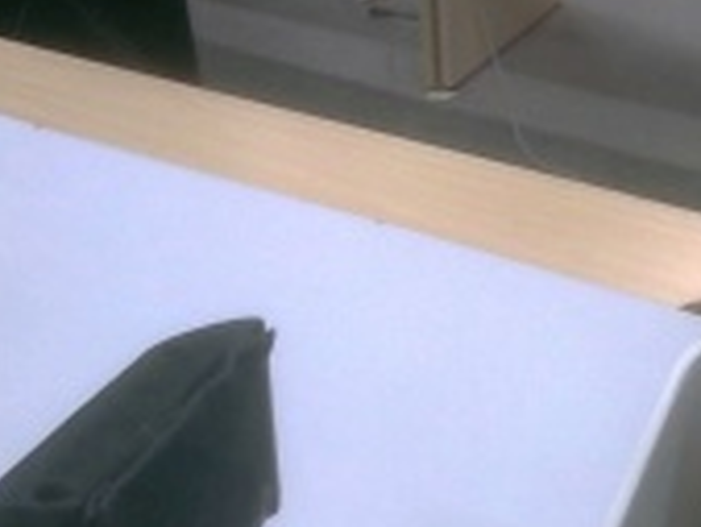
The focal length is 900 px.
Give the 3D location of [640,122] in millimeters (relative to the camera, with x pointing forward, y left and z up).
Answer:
(1724, -572, 281)

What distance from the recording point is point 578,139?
1.689 metres

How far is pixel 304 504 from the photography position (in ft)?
0.926

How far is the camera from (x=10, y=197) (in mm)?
439

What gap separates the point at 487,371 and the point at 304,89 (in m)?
1.649

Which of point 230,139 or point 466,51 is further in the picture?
point 466,51

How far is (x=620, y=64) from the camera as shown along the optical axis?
190.9cm

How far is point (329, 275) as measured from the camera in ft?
1.216

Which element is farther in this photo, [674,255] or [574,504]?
[674,255]

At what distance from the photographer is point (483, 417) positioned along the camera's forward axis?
301 mm

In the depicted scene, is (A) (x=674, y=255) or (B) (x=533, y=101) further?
(B) (x=533, y=101)

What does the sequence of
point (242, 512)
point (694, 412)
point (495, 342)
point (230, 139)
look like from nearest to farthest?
point (242, 512), point (694, 412), point (495, 342), point (230, 139)

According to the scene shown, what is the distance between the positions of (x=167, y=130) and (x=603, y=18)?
180.2 centimetres

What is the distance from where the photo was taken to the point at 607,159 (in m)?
1.623

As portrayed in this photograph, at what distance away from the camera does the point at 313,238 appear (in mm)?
392

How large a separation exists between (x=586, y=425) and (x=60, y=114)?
1.189 feet

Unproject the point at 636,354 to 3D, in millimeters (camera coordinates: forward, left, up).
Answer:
(315, -104, -33)

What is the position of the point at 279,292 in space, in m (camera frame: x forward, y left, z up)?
(0.366, 0.026, -0.012)

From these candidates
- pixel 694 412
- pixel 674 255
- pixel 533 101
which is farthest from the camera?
pixel 533 101

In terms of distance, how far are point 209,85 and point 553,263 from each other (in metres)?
1.655

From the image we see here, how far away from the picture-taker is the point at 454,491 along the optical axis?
0.278 metres

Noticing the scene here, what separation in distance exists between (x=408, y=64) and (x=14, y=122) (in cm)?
153.1

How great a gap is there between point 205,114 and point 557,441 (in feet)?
1.025
